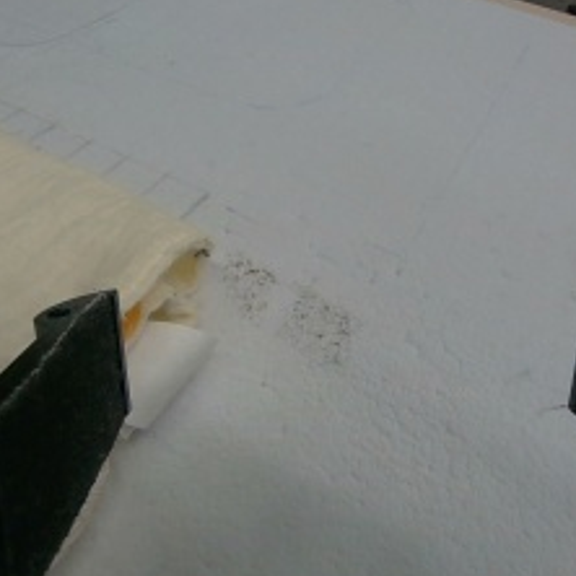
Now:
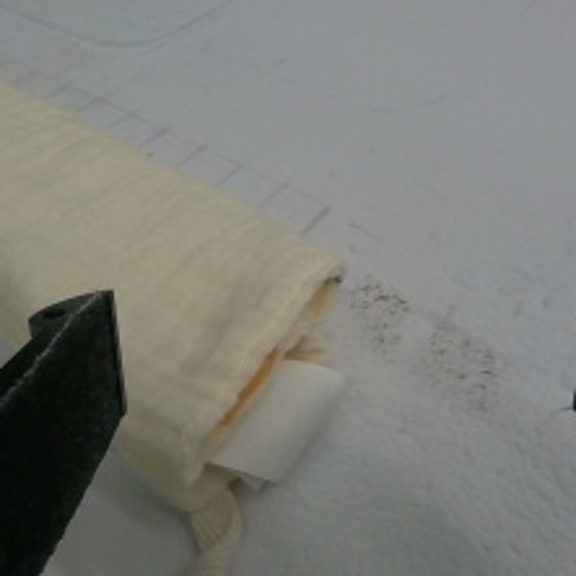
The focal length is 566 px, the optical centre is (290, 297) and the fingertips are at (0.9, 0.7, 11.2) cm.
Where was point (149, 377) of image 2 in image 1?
[14, 335]
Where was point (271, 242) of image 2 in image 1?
[139, 218]
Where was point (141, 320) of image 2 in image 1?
[11, 288]
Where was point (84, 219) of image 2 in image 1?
out of view
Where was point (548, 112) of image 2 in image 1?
[412, 111]
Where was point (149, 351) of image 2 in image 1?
[17, 313]
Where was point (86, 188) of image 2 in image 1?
out of view
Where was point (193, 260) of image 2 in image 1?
[65, 235]
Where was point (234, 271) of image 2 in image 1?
[103, 243]
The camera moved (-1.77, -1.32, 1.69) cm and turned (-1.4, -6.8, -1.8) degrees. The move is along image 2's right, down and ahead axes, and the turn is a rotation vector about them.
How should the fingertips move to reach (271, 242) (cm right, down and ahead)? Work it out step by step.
Same point in image 1: (139, 218)
Lens distortion: small
Without the rotation = (139, 218) rotated by (1.4, 6.8, 1.8) degrees = (211, 202)
Shift in x = 211 - 271 = -60 px
Pixels from centre = 211 - 290 = -79 px
Depth = (focal length * move right - pixels from centre * move ahead) / shift = (566 * (-1.77) - (-79) * 1.69) / (-60) = (-1001.82 - (-133.51)) / (-60) = -868.31 / (-60) = 14.5 cm
Right of the camera = (x - centre x) * depth / focal length = (271 - 290) * 14.5 / 566 = -0.5 cm
Down from the camera = (y - centre y) * depth / focal length = (242 - 297) * 14.5 / 566 = -1.4 cm
From the fingertips = (right, down, depth) - fingertips = (-0.5, -1.4, 14.5) - (0.9, 0.7, 11.2) = (-1.4, -2.1, 3.3) cm
Would the fingertips close on that exact spot? no
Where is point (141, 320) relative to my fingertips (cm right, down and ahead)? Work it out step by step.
Same point in image 1: (11, 288)
Lens distortion: small
Without the rotation = (11, 288) rotated by (1.4, 6.8, 1.8) degrees = (91, 268)
Shift in y = 268 - 320 = -52 px
Pixels from centre = 268 - 297 = -29 px
Depth = (focal length * move down - pixels from centre * move ahead) / shift = (566 * (-1.32) - (-29) * 1.69) / (-52) = (-747.12 - (-49.01)) / (-52) = -698.11 / (-52) = 13.4 cm
Right of the camera = (x - centre x) * depth / focal length = (141 - 290) * 13.4 / 566 = -3.5 cm
Down from the camera = (y - centre y) * depth / focal length = (320 - 297) * 13.4 / 566 = 0.5 cm
From the fingertips = (right, down, depth) - fingertips = (-3.5, 0.5, 13.4) - (0.9, 0.7, 11.2) = (-4.4, -0.2, 2.2) cm
Would the fingertips close on that exact spot? no
